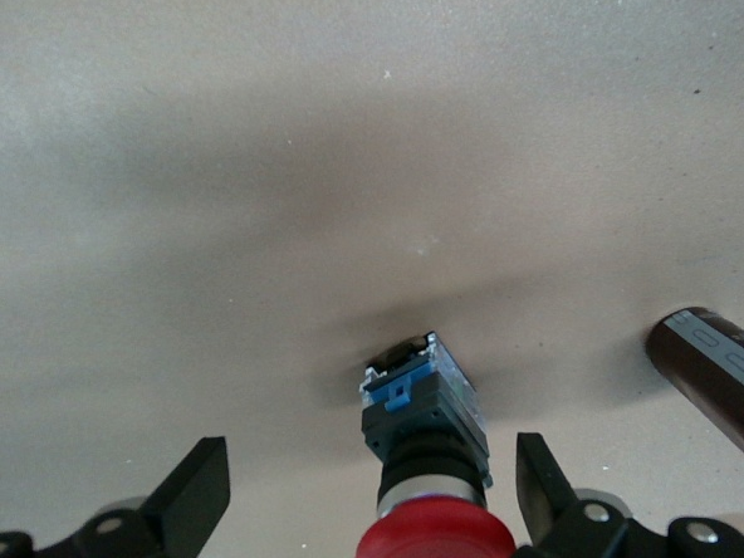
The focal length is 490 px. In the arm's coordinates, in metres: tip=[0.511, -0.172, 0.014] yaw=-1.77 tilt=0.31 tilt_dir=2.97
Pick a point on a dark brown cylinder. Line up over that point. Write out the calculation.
Dark brown cylinder: at (737, 380)
Going straight down, the gripper lands at: (378, 402)
Gap right in the picture ≈ 0.106 m
Gap up in the picture ≈ 0.035 m
Picture right, in the arm's axes = (cos(yaw), sin(yaw)) = (cos(-1.77), sin(-1.77)) = (-0.198, -0.980)
Picture up, in the arm's axes = (-sin(yaw), cos(yaw)) = (0.980, -0.198)
Move = gap right * picture right + gap up * picture up = 0.106 * (-0.198, -0.980) + 0.035 * (0.980, -0.198) = (0.013, -0.111) m
Goal = tip + move = (0.511, -0.172) + (0.013, -0.111) = (0.524, -0.283) m
Length of the move = sqrt(0.013^2 + (-0.111)^2) = 0.112 m
Lined up to begin with (within 0.02 m)? 0.112 >= 0.02, so no
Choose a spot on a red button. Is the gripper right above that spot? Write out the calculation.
Red button: at (427, 439)
Going straight down, the gripper lands at: (378, 402)
Gap right in the picture ≈ 0.017 m
Gap up in the picture ≈ 0.022 m (measured in the arm's xy plane; from this camera angle, the point appears below the landing spot)
Picture right, in the arm's axes = (cos(yaw), sin(yaw)) = (cos(-1.77), sin(-1.77)) = (-0.198, -0.980)
Picture up, in the arm's axes = (-sin(yaw), cos(yaw)) = (0.980, -0.198)
Move = gap right * picture right + gap up * picture up = 0.017 * (-0.198, -0.980) + 0.022 * (0.980, -0.198) = (0.018, -0.021) m
Goal = tip + move = (0.511, -0.172) + (0.018, -0.021) = (0.529, -0.193) m
Length of the move = sqrt(0.018^2 + (-0.021)^2) = 0.028 m
Lined up (within 0.02 m)? 0.028 >= 0.02, so no
